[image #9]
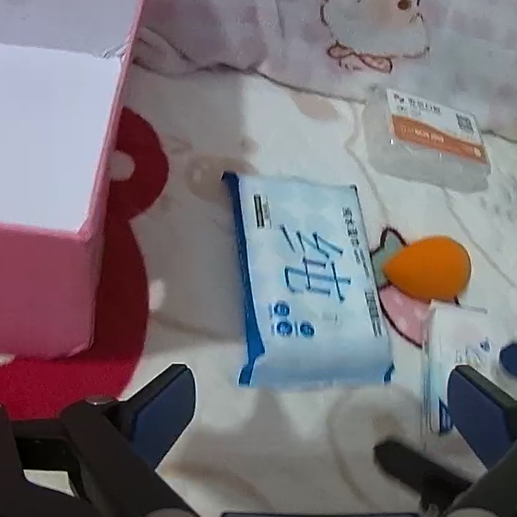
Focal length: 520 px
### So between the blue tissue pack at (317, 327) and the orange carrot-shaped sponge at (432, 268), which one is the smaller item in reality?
the orange carrot-shaped sponge

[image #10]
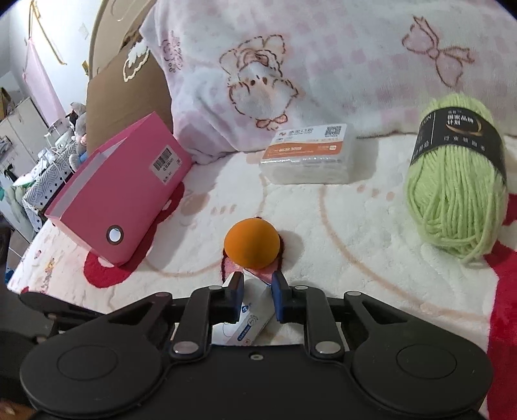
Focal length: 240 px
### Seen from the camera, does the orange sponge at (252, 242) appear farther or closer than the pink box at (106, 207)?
closer

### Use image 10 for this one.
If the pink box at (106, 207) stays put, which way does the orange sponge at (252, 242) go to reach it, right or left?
left

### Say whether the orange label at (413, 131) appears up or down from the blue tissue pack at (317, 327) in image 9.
up

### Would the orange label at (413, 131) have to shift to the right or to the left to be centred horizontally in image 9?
left

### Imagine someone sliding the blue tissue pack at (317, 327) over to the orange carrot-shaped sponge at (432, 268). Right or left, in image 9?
right

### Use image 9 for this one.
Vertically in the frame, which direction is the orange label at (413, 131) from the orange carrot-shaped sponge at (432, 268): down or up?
up

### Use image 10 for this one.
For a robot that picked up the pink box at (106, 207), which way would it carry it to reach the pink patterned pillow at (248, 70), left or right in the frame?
right

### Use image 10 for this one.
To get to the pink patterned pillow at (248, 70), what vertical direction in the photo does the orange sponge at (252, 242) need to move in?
up

